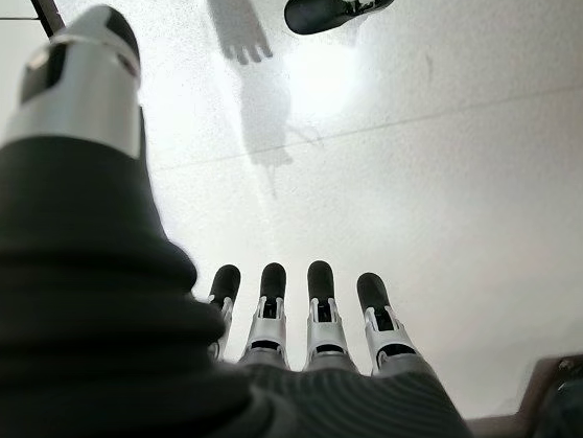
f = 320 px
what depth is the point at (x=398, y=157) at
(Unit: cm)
57.9 cm
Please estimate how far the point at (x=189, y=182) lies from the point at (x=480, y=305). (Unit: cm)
67.1 cm
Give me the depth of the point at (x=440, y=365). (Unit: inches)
33.8 in
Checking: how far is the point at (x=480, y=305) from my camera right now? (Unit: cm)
74.7 cm
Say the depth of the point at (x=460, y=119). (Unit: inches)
21.4 in
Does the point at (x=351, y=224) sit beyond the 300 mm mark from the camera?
Yes
